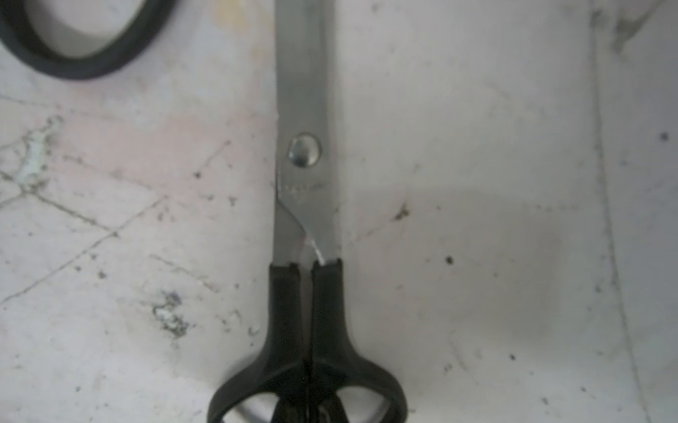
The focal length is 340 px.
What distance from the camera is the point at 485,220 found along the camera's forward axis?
8.1 cm

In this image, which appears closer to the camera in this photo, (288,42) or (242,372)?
(288,42)

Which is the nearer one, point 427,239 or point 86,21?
point 86,21

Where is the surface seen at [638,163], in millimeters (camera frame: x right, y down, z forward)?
(63, -9, 80)

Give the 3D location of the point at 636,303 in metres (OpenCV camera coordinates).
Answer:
(0.074, 0.022, 0.093)

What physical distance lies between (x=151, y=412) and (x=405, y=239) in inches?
3.40

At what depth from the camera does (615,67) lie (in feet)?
0.24

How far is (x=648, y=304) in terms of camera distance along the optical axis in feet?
0.30

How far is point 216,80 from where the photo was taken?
66mm

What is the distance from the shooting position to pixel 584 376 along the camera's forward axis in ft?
0.33

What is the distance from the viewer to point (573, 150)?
0.255 ft

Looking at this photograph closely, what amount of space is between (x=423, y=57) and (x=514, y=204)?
0.121ft

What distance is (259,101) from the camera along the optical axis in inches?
2.68

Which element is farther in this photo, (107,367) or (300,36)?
(107,367)

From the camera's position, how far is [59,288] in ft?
0.25

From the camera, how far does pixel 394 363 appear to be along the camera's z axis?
0.09 metres

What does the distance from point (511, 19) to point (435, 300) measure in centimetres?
5.8

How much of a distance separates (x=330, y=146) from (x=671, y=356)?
106 millimetres

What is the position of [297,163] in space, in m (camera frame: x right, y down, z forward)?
(-0.009, -0.009, 0.072)

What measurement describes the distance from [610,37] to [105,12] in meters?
0.10

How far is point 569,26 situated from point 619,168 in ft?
0.10
